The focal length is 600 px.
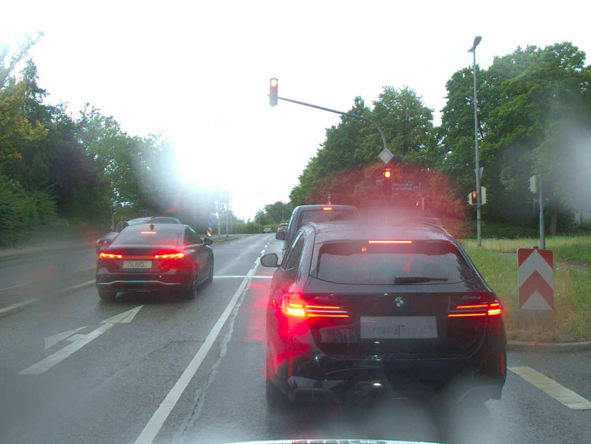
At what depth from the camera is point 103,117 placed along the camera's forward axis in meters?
72.1

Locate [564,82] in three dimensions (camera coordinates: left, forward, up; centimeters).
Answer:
(-1886, 4137, 928)

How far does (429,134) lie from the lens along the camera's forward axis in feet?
175

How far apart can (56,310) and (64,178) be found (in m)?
31.1

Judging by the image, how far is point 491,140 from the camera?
46.6 m

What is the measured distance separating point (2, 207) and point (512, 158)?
3547 cm

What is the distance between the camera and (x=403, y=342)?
4133 millimetres

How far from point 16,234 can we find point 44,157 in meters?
6.59

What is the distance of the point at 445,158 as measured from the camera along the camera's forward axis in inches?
1922

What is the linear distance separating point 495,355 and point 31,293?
32.0ft

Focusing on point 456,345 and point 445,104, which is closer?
point 456,345

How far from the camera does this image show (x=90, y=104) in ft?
246

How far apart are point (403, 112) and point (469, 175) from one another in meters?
13.9

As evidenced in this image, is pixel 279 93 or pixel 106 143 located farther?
pixel 106 143

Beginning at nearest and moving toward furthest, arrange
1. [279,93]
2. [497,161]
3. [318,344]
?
[318,344] < [279,93] < [497,161]

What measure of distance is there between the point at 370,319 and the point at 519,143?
48286 millimetres

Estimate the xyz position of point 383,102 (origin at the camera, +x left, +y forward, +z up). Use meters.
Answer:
(-9.07, 60.90, 11.62)

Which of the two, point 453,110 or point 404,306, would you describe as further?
point 453,110

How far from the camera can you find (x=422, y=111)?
59.8 meters

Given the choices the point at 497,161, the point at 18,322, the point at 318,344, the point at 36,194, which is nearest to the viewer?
the point at 318,344

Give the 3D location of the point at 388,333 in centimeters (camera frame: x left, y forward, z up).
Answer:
(-65, 412, -73)

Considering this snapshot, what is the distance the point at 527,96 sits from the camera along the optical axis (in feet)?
139

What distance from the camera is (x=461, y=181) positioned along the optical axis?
48.2 meters
